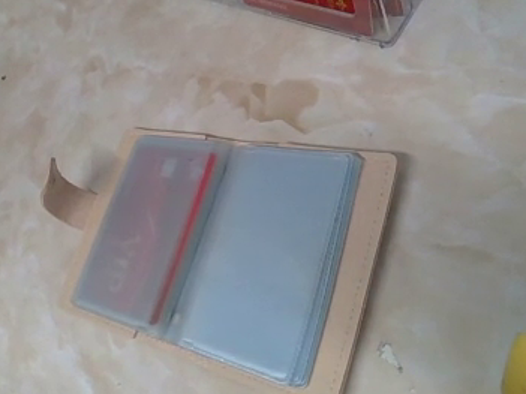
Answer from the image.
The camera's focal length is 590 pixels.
From the camera's view, which side of the red card at (159, 232) faces away from the pale blue-grey card at (264, 255), right or left, so a sideways reach there won't hit the pale blue-grey card at (264, 255)? Answer: left
If the aim is to nudge the red card at (159, 232) so it ends up further from the pale blue-grey card at (264, 255), should the gripper contact the red card at (159, 232) on its right or left side from the camera's perspective? Answer: right
If a hook dragged the card holder at (373, 232) horizontally until it reached the nearer side edge of the picture, would it move left or right? Answer: right
